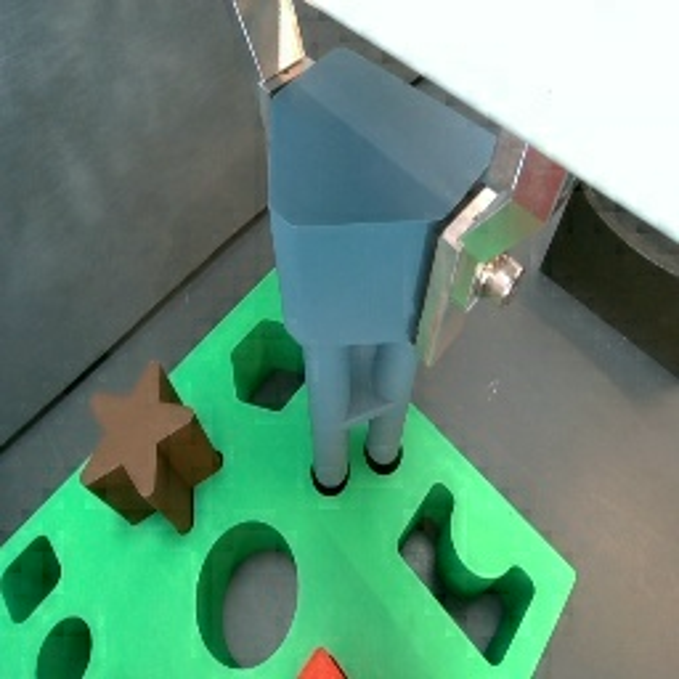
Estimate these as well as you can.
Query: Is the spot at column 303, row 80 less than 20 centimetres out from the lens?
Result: Yes
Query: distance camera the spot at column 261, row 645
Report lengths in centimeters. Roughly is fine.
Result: Roughly 24 centimetres.
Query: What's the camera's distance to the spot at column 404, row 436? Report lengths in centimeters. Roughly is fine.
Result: The depth is 24 centimetres.
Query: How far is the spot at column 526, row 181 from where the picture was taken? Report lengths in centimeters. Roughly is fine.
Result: 9 centimetres, roughly.
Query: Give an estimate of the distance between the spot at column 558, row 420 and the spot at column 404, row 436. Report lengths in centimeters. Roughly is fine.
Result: I get 13 centimetres.
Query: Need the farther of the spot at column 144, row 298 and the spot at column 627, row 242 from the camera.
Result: I'd go with the spot at column 144, row 298.
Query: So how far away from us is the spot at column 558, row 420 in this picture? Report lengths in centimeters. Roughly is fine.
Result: 29 centimetres, roughly.
